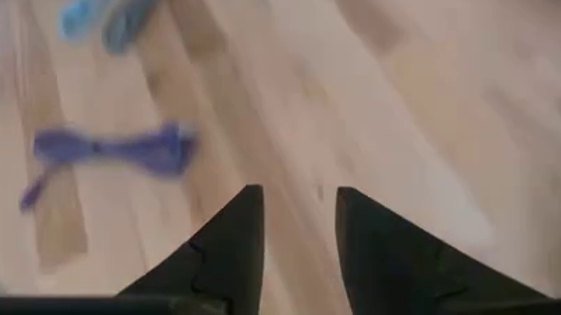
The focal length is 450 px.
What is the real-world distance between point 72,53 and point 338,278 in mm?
330

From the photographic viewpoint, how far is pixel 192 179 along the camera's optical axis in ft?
1.11

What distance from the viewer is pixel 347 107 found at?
0.33 meters

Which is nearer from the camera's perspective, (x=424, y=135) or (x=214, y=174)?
(x=424, y=135)

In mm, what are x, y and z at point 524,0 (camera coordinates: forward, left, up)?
(318, -172, 111)

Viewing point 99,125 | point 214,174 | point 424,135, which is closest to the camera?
point 424,135

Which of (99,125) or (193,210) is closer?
(193,210)

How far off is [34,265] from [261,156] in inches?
7.94

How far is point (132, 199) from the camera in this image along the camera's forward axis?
0.35 m

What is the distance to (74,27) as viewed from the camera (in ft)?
1.43

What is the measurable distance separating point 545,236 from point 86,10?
43.6 centimetres

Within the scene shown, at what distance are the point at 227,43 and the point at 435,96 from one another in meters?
0.17

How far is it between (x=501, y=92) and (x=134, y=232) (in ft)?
0.91

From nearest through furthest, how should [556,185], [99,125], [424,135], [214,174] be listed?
1. [556,185]
2. [424,135]
3. [214,174]
4. [99,125]

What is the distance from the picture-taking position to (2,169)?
0.40m

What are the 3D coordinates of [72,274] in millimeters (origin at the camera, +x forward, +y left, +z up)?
(338, 158, -88)

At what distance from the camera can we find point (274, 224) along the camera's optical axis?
0.31 metres

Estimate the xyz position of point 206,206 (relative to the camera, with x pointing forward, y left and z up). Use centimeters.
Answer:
(32.9, 5.5, -3.5)

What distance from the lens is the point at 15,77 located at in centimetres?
43.8

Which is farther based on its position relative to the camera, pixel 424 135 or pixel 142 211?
pixel 142 211

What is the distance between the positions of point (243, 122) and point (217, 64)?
0.209 feet

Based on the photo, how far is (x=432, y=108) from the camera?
308 mm

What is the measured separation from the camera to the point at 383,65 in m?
0.33
